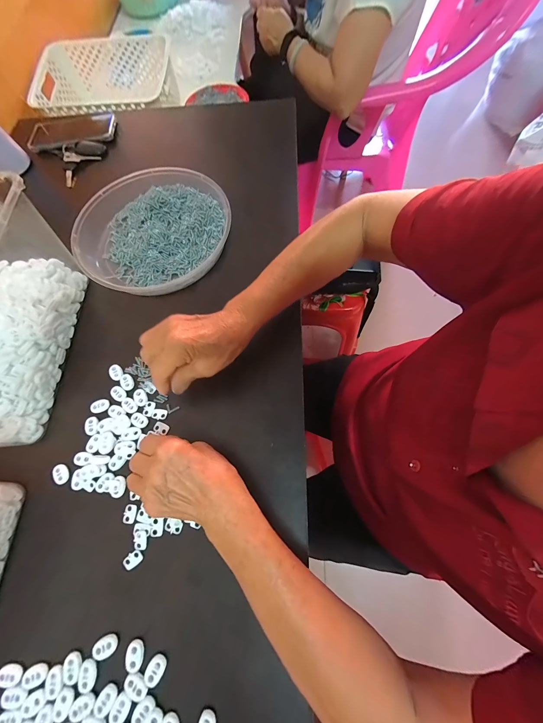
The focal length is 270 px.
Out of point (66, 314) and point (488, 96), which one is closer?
point (66, 314)

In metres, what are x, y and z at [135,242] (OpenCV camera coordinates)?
(-0.212, -0.185, 0.417)

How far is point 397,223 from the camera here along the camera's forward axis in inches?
10.08

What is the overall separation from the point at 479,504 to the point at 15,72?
184.0cm

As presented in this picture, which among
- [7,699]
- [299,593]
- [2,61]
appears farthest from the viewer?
[2,61]

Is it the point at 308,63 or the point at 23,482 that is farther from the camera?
the point at 308,63

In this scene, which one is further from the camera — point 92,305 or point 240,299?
point 92,305

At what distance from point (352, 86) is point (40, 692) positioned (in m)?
1.294

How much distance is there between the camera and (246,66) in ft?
4.083

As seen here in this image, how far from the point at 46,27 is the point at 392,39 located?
1192 mm

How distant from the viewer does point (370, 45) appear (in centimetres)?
65.7

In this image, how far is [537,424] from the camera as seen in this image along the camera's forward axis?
0.171m

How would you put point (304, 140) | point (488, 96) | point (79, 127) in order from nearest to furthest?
1. point (79, 127)
2. point (304, 140)
3. point (488, 96)

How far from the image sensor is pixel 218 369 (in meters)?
0.280

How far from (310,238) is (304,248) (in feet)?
0.053

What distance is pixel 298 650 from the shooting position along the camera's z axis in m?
0.198

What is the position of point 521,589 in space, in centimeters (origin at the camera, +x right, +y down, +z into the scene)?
(17.7, 16.1, 18.9)

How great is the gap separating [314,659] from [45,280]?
0.509m

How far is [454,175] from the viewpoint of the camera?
6.321ft

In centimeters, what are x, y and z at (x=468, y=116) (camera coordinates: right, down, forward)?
(124.6, -155.6, 169.7)

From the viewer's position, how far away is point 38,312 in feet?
1.110

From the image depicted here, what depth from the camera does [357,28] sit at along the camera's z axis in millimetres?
625

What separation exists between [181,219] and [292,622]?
0.512m
